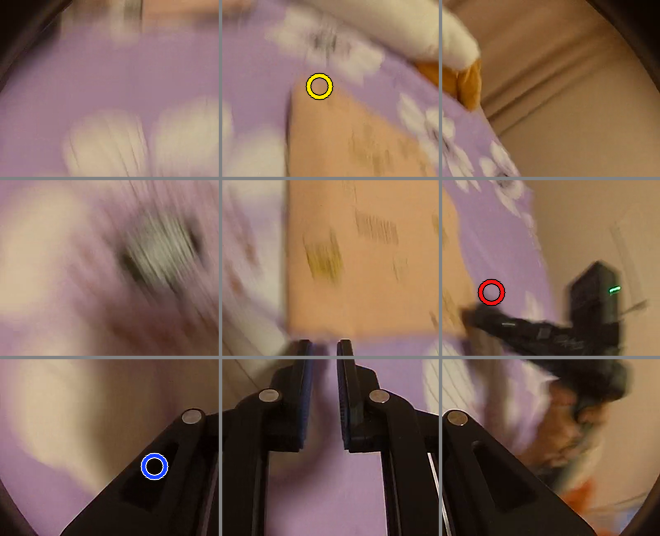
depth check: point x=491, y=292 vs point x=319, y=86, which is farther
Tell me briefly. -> As for point x=491, y=292 and point x=319, y=86, the farther away is point x=491, y=292.
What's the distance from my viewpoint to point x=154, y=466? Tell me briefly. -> Looking through the camera, point x=154, y=466 is about 46 mm away.
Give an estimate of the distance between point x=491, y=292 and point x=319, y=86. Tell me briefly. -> Measured point to point, point x=491, y=292 and point x=319, y=86 are 338 mm apart.
